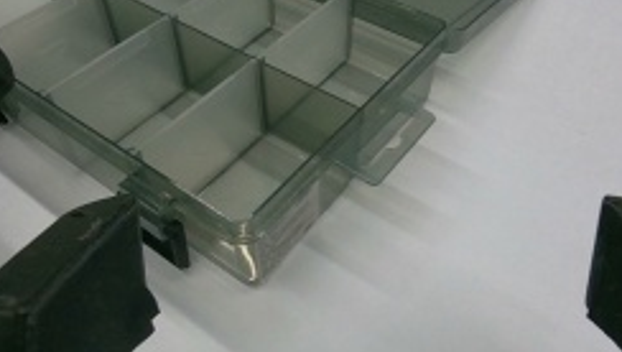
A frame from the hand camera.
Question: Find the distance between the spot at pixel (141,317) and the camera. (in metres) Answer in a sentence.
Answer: The spot at pixel (141,317) sits 0.09 m from the camera.

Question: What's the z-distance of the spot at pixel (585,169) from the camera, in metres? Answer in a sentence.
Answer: The camera sees the spot at pixel (585,169) at a depth of 0.23 m.

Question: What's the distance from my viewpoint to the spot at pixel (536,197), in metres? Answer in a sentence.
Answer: The z-distance from the camera to the spot at pixel (536,197) is 0.22 m.

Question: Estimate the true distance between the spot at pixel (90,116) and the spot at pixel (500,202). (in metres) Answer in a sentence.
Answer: The actual distance between the spot at pixel (90,116) and the spot at pixel (500,202) is close to 0.17 m.

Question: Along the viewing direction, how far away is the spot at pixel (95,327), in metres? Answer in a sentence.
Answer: Measured from the camera, the spot at pixel (95,327) is 0.08 m away.

